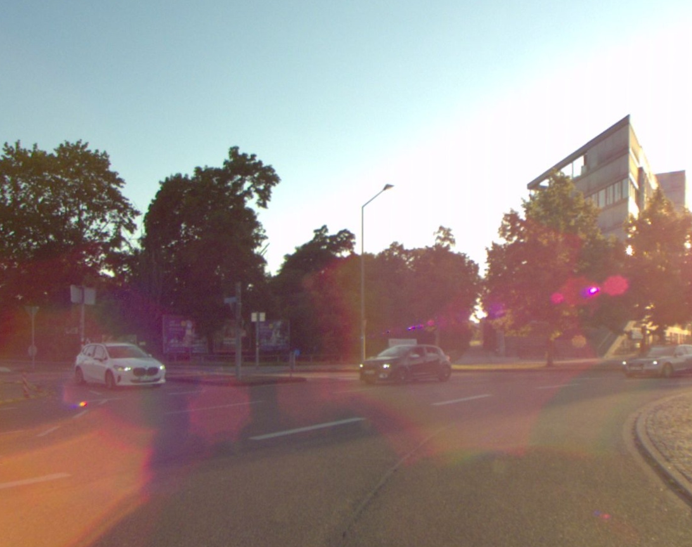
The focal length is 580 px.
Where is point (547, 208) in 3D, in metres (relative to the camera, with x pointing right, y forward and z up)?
(13.25, 38.92, 4.15)

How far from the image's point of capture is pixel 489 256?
40528mm

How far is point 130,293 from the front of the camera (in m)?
45.5

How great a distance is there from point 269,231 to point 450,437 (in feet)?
181

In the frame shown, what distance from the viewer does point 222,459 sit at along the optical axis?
25.8 ft

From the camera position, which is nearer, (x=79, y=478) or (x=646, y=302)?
(x=79, y=478)

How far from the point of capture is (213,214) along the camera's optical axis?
132ft

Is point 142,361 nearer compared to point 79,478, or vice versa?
point 79,478

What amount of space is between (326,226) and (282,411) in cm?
5862

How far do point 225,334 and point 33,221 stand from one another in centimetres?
1954

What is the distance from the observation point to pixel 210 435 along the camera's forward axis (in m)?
10.0

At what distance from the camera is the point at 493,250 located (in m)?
40.3

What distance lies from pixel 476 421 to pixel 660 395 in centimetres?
794

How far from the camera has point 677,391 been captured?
17201mm

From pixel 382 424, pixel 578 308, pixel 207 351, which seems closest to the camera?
pixel 382 424

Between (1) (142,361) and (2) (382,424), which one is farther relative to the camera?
(1) (142,361)

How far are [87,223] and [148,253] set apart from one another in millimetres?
17593

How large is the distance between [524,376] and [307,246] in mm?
48420

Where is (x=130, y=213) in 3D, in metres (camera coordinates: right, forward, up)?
(-22.24, 60.42, 5.94)

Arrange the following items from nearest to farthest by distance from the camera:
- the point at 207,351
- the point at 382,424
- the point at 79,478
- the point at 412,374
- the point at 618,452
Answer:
the point at 79,478 < the point at 618,452 < the point at 382,424 < the point at 412,374 < the point at 207,351

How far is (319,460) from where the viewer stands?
25.6 ft

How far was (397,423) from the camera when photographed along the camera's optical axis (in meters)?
10.9

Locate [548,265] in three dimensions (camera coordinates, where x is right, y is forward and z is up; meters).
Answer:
(12.84, 37.06, 0.36)
